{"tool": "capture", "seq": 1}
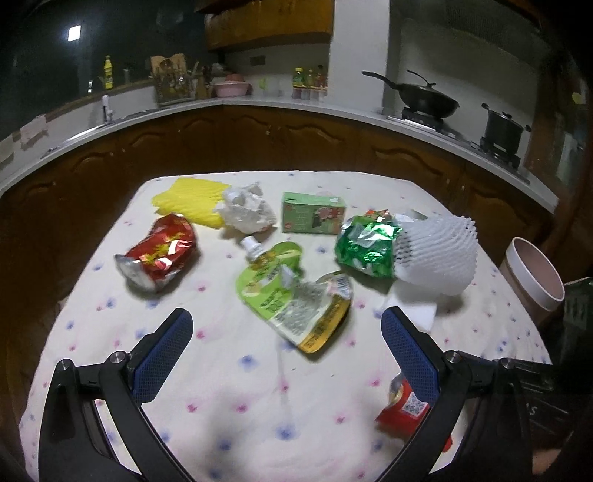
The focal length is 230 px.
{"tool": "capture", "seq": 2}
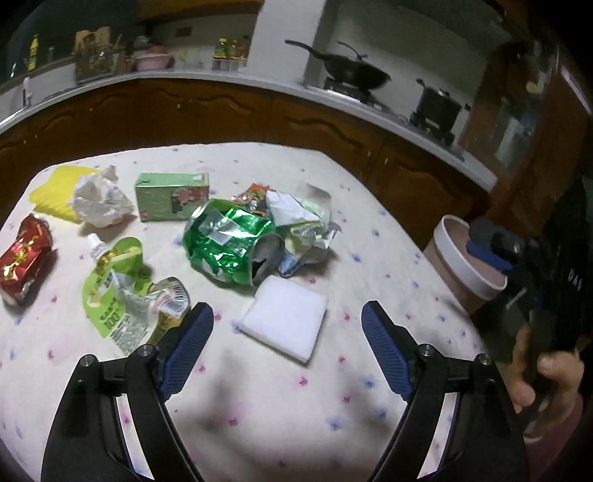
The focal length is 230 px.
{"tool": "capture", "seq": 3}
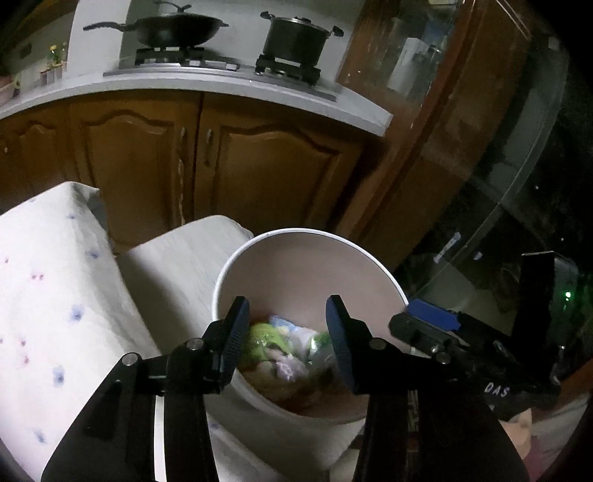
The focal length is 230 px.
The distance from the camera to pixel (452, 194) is 54.3 centimeters.
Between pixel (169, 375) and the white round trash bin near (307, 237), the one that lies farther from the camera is the white round trash bin near (307, 237).
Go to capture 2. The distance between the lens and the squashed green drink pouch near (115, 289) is 14.2 centimeters.
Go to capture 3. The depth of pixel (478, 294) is 75.9 centimeters.
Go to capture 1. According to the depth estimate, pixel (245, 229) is 29.3 centimeters from the camera.
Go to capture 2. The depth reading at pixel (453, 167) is 65.6 centimeters.
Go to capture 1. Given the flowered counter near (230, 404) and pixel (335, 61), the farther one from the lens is pixel (335, 61).
